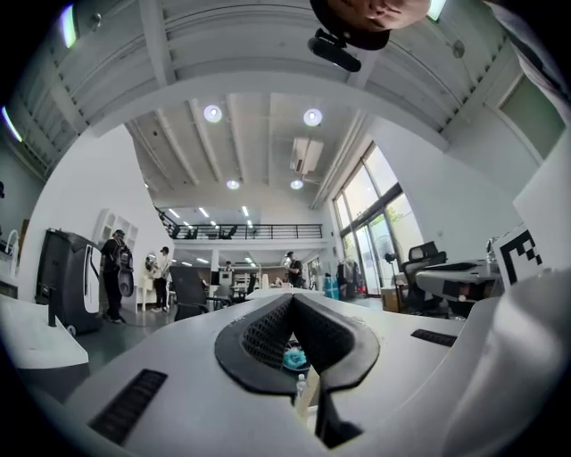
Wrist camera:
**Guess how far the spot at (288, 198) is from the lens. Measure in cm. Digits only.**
703.4

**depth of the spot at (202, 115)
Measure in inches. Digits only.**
139.2

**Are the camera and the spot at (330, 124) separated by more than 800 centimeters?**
Nope.

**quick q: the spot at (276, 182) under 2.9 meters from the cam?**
Nope.

